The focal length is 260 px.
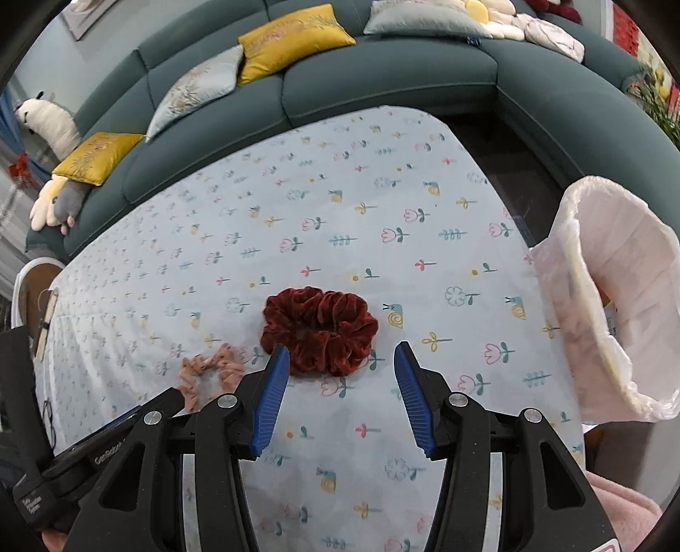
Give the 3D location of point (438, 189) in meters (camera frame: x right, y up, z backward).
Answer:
(0.094, 0.094, -0.233)

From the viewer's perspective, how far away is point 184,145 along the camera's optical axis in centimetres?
64.7

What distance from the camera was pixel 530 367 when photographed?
14.7 centimetres

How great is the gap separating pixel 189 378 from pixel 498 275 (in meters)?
0.274

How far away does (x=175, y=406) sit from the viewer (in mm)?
148

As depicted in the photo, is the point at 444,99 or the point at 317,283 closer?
the point at 317,283

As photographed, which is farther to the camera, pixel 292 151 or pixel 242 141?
pixel 242 141

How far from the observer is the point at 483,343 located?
165 mm

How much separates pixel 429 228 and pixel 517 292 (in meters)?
0.093

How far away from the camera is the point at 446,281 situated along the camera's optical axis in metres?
0.193

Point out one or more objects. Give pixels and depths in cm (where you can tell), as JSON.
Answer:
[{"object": "floral tablecloth", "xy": [298, 204], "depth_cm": 26.8}, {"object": "white liner bag", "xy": [612, 297]}, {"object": "dark red velvet scrunchie", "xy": [320, 336], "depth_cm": 17.2}, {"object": "teal sofa", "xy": [383, 85], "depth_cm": 57.7}]

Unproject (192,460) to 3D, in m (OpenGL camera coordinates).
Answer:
(-0.136, -0.158, -0.171)

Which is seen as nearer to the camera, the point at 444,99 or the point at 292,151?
the point at 292,151

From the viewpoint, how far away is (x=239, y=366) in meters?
0.194

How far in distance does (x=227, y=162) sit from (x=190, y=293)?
0.226 metres

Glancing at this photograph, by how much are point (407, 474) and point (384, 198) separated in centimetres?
23.4

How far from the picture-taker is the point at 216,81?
2.063 ft

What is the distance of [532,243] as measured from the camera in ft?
2.047
